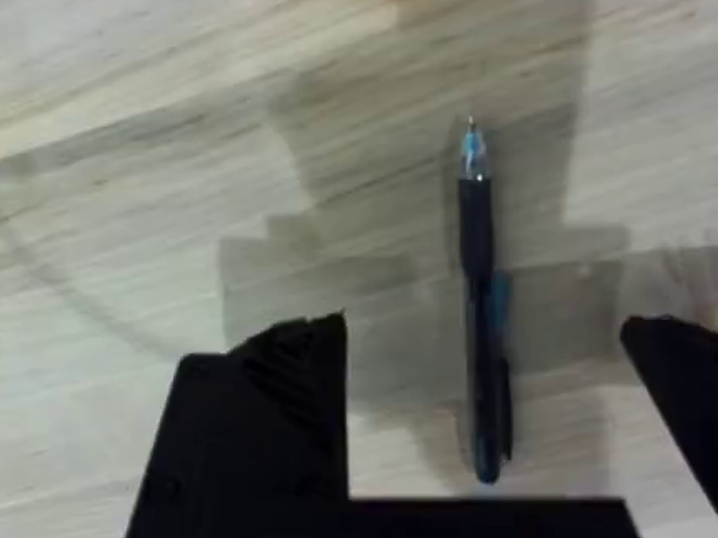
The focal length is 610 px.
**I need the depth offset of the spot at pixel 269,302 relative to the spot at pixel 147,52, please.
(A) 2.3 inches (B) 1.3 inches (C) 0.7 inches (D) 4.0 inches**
B

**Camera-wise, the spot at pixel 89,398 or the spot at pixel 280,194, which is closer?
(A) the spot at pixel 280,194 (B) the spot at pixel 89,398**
A

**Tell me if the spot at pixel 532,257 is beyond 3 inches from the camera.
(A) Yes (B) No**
A

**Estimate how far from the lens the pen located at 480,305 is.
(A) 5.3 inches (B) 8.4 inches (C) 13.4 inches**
B

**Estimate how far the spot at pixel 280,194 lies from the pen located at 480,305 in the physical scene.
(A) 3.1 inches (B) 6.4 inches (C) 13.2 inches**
A

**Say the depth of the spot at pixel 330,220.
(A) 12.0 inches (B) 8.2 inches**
B

